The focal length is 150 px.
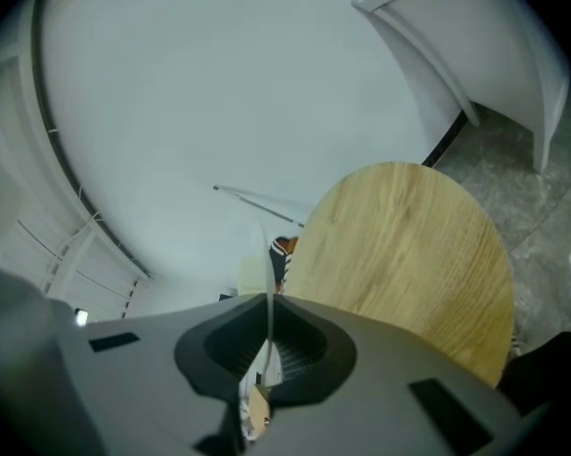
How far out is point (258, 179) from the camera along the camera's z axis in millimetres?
738

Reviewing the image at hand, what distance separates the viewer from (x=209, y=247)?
1.32 meters

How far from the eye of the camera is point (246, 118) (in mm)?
503

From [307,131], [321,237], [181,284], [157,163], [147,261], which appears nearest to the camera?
[321,237]

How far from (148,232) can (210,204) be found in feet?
3.21

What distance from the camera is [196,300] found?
2324 mm

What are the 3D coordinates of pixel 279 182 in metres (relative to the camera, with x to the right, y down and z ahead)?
(-0.032, -0.242, 0.755)

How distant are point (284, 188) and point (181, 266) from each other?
73.91 inches

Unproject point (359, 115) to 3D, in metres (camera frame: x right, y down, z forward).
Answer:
(0.308, -0.452, 0.481)

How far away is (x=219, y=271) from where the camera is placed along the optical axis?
5.916ft

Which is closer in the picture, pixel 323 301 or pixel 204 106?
pixel 323 301

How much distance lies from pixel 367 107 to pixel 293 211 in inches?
26.16

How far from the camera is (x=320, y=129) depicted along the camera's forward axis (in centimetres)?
53.9

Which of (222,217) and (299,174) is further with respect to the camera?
(222,217)

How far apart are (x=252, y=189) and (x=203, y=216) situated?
46.1 cm

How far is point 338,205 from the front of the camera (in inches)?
13.94

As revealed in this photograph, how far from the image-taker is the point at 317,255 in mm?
399

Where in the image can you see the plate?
[267,261]
